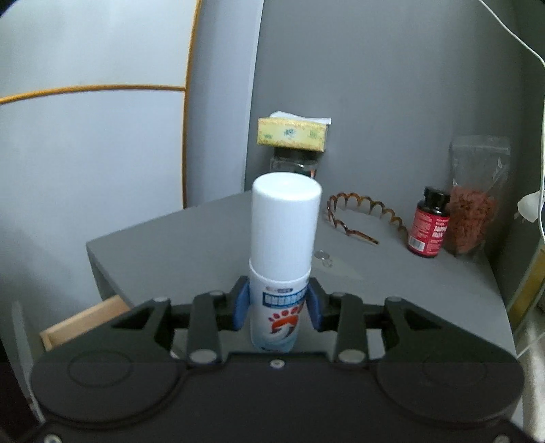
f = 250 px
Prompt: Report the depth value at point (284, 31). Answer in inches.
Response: 18.4 inches

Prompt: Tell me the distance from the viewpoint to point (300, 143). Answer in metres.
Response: 0.443 metres

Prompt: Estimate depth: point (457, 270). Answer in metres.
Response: 0.271 metres

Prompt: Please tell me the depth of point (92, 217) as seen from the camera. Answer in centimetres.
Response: 38.5 centimetres

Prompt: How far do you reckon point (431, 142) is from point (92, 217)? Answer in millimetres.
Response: 648 millimetres

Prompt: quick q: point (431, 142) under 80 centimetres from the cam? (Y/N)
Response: Y

